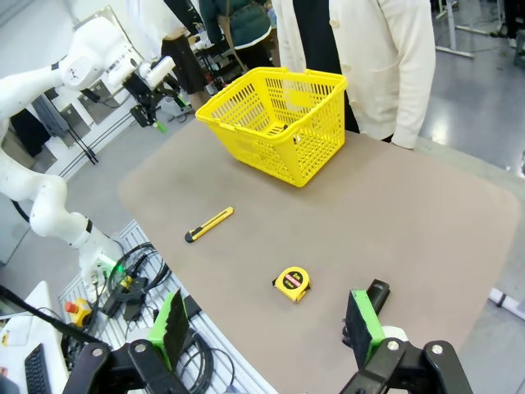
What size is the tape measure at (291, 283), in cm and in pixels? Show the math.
Physical size ≈ 5.8 cm
Edge pixels: (284, 293), (303, 269)
Size in pixels = √((303 − 284)² + (293 − 269)²) = 31 px
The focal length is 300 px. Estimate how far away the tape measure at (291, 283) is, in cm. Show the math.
Depth = focal length × physical size ÷ size in pixels = 300 × 5.8 ÷ 31 = 56.1 cm
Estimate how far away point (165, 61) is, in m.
0.567
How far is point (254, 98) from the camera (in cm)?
86.6
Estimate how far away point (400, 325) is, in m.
0.428
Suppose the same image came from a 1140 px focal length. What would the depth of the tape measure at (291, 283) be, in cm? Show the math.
Depth = focal length × physical size ÷ size in pixels = 1140 × 5.8 ÷ 31 = 213.3 cm
